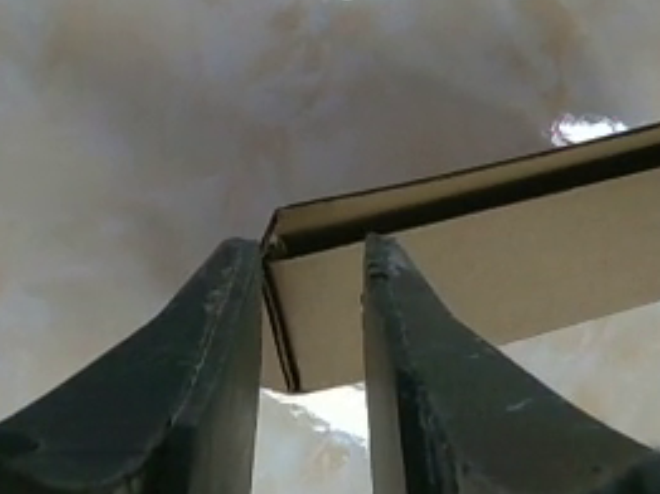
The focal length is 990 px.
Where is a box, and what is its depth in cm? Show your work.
Location: (555, 238)
Edges: (567, 148), (605, 313)
Size in pixels = sqrt((605 - 567)^2 + (313 - 148)^2) = 169 px
True size ≈ 3.3 cm
Distance from the camera = focal length * true size / size in pixels = 990 * 3.3 / 169 = 19.3 cm
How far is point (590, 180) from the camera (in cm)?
19.2
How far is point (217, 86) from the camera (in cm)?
25.6
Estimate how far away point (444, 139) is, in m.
0.271
